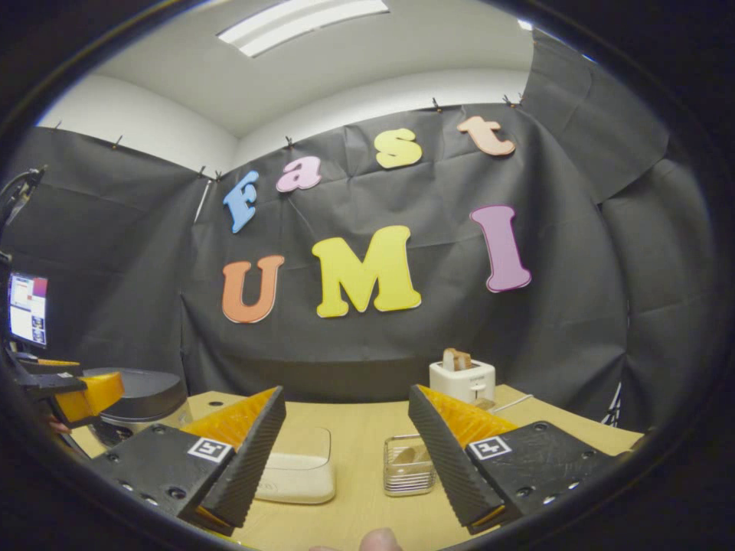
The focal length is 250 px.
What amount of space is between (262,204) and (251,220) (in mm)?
100

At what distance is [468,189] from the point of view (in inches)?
31.67

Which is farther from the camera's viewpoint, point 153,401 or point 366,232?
point 366,232

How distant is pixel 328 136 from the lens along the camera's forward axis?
1155mm

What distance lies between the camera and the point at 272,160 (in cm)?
122.1

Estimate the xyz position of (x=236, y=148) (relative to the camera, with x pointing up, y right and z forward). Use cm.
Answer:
(159.7, -132.4, 209.7)

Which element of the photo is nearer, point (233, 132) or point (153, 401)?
point (153, 401)

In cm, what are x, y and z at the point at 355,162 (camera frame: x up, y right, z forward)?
(57.2, -4.0, 101.7)

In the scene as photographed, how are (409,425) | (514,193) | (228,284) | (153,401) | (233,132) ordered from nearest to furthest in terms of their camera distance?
(153,401)
(409,425)
(514,193)
(228,284)
(233,132)

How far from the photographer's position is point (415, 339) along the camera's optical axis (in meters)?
0.723

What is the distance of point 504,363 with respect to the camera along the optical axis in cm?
65.7

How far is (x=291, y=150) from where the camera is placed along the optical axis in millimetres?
1214

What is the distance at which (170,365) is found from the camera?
2.745ft

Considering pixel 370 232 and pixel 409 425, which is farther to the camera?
pixel 370 232

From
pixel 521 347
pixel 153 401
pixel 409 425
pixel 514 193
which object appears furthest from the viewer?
pixel 514 193

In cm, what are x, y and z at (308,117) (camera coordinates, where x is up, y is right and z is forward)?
(172.2, -49.2, 189.5)

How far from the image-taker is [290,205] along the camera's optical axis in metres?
1.047

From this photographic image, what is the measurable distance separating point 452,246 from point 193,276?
116.4 cm

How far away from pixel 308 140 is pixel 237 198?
1.767ft

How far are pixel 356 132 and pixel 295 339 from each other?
114.5 cm

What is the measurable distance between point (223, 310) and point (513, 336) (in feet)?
3.666

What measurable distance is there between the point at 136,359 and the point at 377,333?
1090 mm

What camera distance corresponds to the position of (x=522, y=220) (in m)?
0.711
